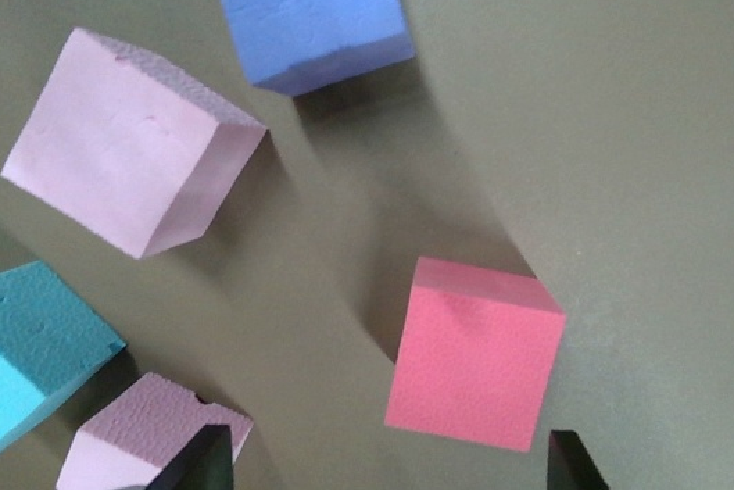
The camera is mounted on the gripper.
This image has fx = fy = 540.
the pink block at <483, 328> left/right of gripper - Right.
the pink block at <483, 328> up/down from approach axis (gripper frame) - 30 mm up.
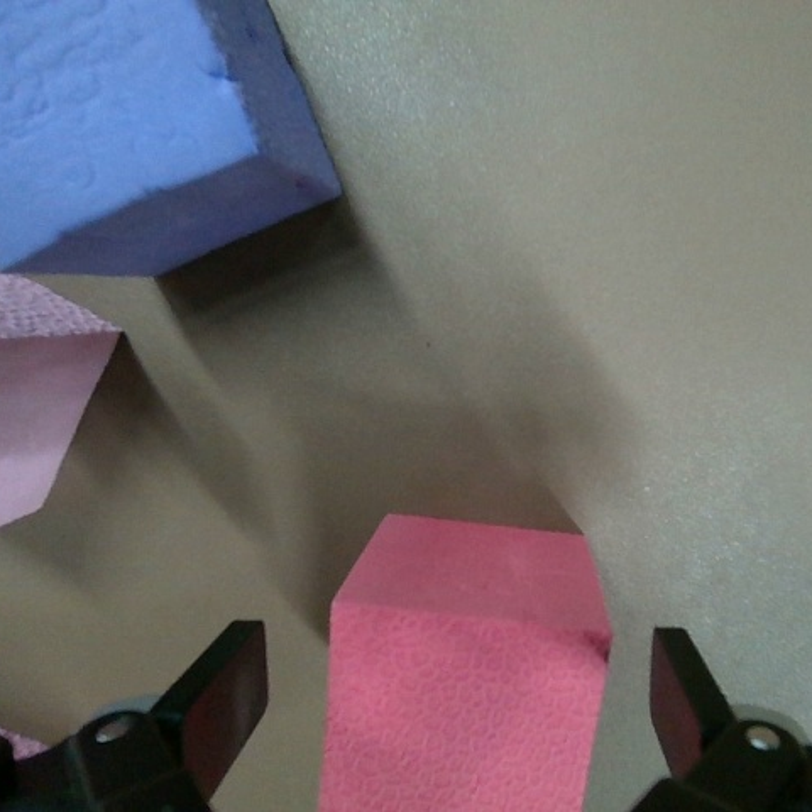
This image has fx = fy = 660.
the pink block at <471, 633> up/down from approach axis (gripper frame) - 18 mm up.
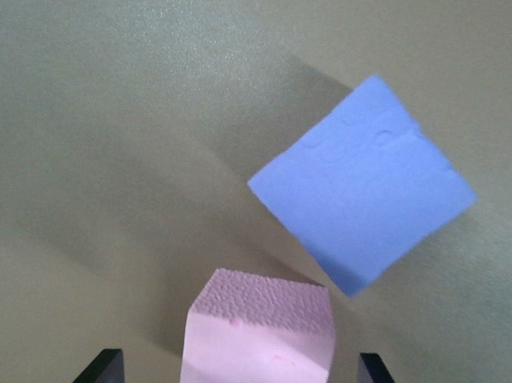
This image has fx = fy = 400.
the pink block at <259, 332> up/down from approach axis (gripper frame) - 20 mm up.
